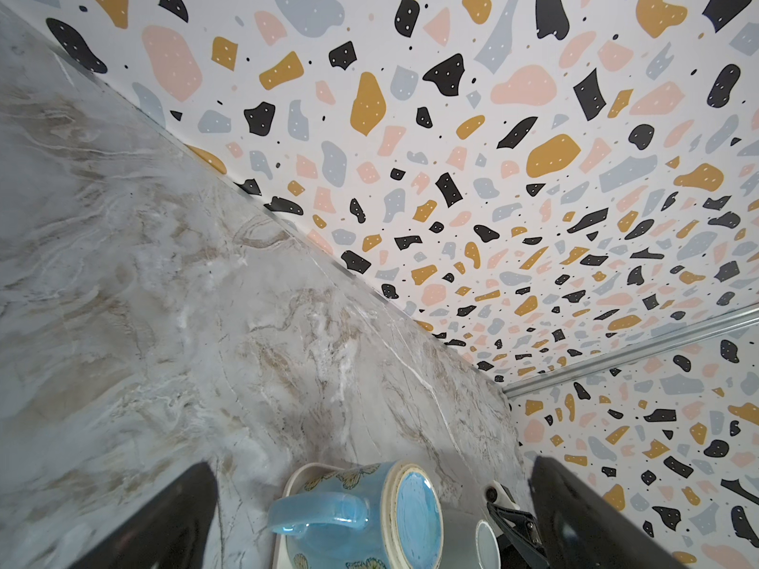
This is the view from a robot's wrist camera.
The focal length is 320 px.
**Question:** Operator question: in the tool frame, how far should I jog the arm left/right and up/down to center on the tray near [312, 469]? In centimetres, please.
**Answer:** To line the gripper up with the tray near [312, 469] in its own frame, it should move 6.0 centimetres left and 20.1 centimetres down.

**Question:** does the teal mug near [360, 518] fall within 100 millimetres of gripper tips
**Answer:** No

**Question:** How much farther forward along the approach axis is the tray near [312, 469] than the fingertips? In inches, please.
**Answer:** The approach depth from the fingertips to the tray near [312, 469] is about 6.2 inches.

